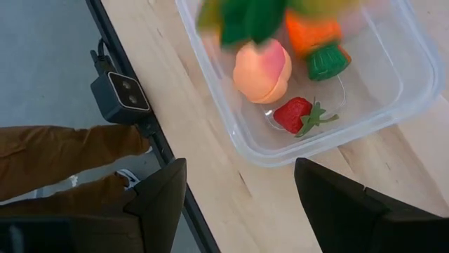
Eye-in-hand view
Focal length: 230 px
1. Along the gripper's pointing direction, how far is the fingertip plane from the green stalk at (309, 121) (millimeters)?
approx. 91 millimeters
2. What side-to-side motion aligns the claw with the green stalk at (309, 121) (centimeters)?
6.5 centimeters to the right
